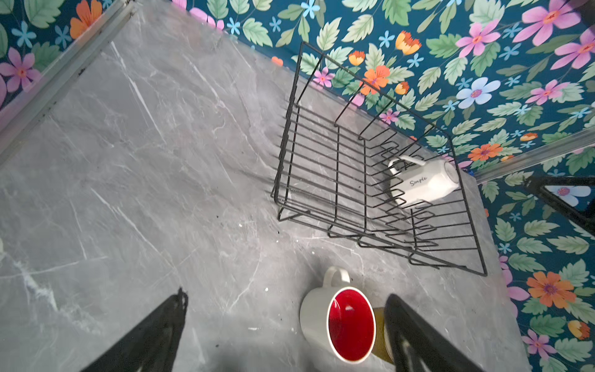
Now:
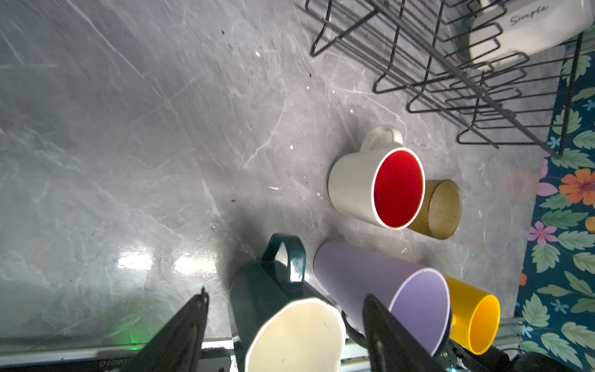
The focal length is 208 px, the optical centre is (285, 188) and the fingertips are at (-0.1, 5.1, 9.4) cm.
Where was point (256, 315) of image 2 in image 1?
out of view
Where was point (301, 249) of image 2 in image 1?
out of view
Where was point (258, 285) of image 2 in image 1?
out of view
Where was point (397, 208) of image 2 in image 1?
[353, 342]
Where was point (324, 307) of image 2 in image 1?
out of view
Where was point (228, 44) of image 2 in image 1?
[221, 223]
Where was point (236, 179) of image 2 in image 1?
[221, 324]
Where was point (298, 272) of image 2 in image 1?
out of view
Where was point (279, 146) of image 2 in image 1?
[256, 290]
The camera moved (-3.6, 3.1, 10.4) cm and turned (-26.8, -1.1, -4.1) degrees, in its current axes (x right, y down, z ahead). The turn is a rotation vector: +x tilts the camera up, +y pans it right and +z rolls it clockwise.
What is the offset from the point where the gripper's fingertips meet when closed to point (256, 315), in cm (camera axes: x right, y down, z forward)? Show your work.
In image 1: out of view, so can't triangulate
Estimated depth ≈ 15.1 cm
Right of the camera ≈ -2.1 cm
Down from the camera ≈ 8.6 cm
Offset = (right, down, depth) - fingertips = (-2.1, 8.6, 15.1) - (-0.1, 5.1, 9.4) = (-2.0, 3.5, 5.7) cm
Between the fingers? no
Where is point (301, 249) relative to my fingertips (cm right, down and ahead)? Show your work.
In image 1: out of view, so can't triangulate
Estimated depth ≈ 16.4 cm
Right of the camera ≈ 1.3 cm
Down from the camera ≈ 4.5 cm
Offset = (right, down, depth) - fingertips = (1.3, 4.5, 16.4) - (-0.1, 5.1, 9.4) = (1.4, -0.6, 7.0) cm
Between the fingers? no
